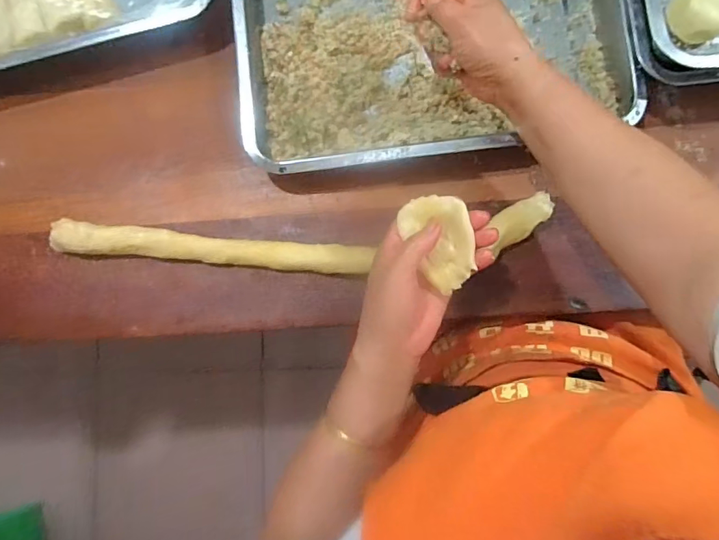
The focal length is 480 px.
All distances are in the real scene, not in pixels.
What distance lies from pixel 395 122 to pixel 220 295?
25.6cm

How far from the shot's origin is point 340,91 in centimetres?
49.4

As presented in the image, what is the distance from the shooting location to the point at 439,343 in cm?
51.9

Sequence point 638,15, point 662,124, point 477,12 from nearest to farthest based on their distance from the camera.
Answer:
1. point 477,12
2. point 638,15
3. point 662,124

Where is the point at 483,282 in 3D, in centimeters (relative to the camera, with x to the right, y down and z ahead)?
(13.0, 1.3, 50.1)

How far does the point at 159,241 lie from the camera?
492mm

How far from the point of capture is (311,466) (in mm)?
392

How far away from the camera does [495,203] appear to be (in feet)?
1.609

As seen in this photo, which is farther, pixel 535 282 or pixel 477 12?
pixel 535 282

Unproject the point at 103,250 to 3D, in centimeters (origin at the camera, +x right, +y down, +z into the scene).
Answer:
(-26.6, -2.1, 49.3)

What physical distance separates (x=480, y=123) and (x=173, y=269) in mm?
354

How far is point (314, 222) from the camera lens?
0.510 meters

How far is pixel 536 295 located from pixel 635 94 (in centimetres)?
21.3

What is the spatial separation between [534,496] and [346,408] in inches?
7.36

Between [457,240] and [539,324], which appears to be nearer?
[457,240]

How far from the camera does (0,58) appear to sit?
0.517 meters

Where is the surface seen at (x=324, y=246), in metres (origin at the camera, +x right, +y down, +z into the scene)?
(-0.037, -0.024, 0.503)

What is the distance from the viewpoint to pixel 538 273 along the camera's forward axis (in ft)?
1.623

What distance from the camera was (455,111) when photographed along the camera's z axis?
486 mm

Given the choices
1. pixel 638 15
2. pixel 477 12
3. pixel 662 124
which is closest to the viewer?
pixel 477 12

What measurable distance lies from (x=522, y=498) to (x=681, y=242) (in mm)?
226

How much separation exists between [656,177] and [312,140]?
31.3 cm
